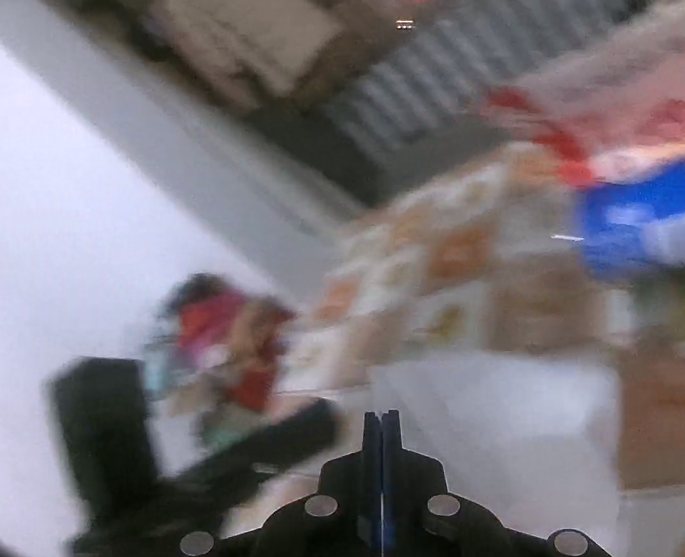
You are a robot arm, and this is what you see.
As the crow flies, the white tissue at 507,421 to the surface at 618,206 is 143 millimeters.
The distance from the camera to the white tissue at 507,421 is 221 millimeters.
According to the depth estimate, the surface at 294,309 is 1474 millimeters from the camera.
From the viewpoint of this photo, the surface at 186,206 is 1275 millimeters away.
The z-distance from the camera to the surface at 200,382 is 1330 millimeters.
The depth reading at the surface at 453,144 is 2003 millimeters.
